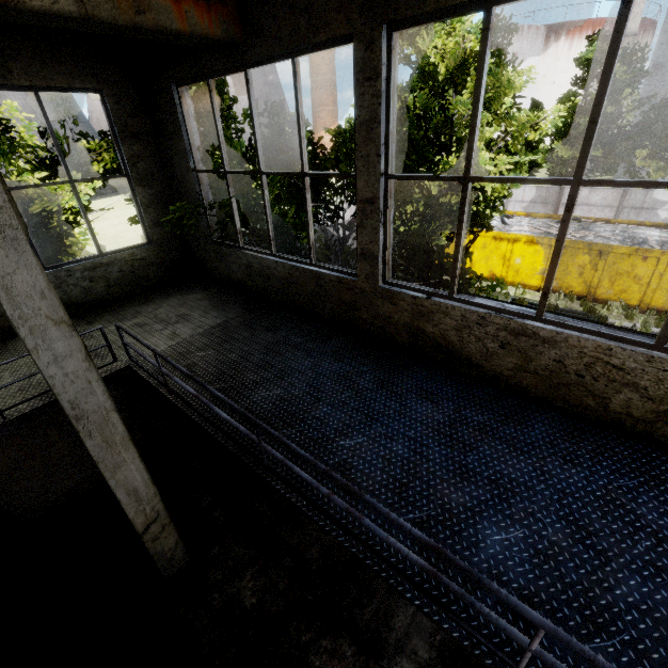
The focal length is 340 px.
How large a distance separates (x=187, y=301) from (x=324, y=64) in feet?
218

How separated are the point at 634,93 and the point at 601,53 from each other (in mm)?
3401

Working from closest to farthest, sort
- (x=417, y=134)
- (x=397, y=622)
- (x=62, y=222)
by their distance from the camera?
(x=397, y=622) → (x=417, y=134) → (x=62, y=222)

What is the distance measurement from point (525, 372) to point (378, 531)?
248 centimetres

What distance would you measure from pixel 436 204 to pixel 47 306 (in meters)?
8.69

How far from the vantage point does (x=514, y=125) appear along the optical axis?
8.87 m

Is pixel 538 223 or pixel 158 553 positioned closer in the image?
pixel 158 553

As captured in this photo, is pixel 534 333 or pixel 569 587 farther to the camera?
pixel 534 333

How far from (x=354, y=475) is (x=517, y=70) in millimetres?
11454

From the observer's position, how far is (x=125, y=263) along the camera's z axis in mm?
6713

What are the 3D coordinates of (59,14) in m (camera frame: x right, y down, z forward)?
(-2.44, -2.84, 3.00)

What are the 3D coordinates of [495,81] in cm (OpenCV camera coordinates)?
(413, -645, 871)

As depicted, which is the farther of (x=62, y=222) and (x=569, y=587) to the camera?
(x=62, y=222)

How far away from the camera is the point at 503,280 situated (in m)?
6.60

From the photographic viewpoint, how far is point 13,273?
3.28 meters

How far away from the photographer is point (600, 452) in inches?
126

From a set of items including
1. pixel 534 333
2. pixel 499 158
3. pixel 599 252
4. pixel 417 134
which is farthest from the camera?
pixel 599 252

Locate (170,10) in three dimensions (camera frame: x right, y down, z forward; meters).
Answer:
(-1.75, -3.45, 3.61)

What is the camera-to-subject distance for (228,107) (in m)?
16.8

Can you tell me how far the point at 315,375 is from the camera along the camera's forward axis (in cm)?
444

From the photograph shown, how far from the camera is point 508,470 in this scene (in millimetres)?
3083

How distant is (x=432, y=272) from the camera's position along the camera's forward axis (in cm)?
747

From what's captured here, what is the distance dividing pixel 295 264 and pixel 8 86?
4.83 m
